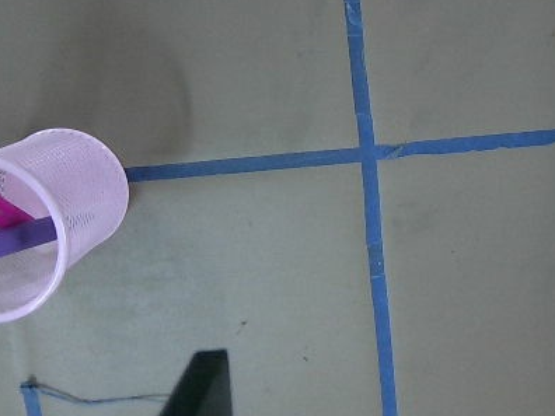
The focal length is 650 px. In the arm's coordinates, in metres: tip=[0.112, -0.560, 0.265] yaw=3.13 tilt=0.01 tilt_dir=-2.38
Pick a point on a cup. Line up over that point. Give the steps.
Cup: at (72, 198)
Spot straight below the gripper: (392, 171)
Error right in the picture ≈ -0.176 m
Error up in the picture ≈ 0.003 m
Picture right, in the arm's axes = (cos(yaw), sin(yaw)) = (cos(3.13), sin(3.13)) = (-1.000, 0.012)
Picture up, in the arm's axes = (-sin(yaw), cos(yaw)) = (-0.012, -1.000)
Move = error right × picture right + error up × picture up = -0.176 × (-1.000, 0.012) + 0.003 × (-0.012, -1.000) = (0.176, -0.005) m
Target = tip + move = (0.112, -0.560) + (0.176, -0.005) = (0.288, -0.565) m
Distance to move = √(0.176² + (-0.005)²) = 0.176 m
Lined up before moving (within 0.02 m)? 0.176 ≥ 0.02, so no
